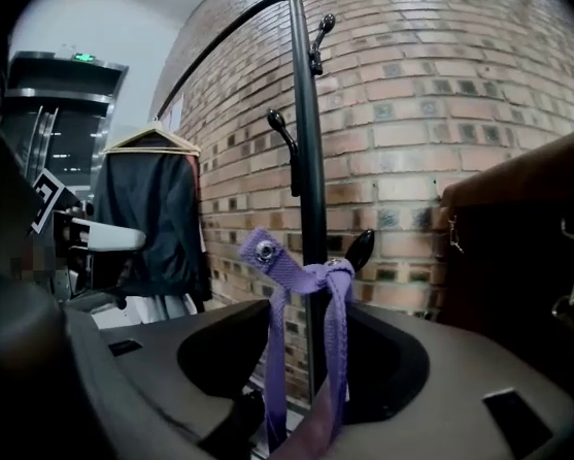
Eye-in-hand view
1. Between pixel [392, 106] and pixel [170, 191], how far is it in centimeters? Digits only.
82.7
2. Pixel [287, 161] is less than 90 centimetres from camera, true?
Yes
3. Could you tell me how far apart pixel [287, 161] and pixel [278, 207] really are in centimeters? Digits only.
13.5
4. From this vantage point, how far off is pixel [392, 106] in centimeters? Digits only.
24.9
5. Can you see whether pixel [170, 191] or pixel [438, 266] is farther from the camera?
pixel [170, 191]
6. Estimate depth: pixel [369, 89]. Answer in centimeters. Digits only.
26.5
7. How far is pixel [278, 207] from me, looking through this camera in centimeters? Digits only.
45.1
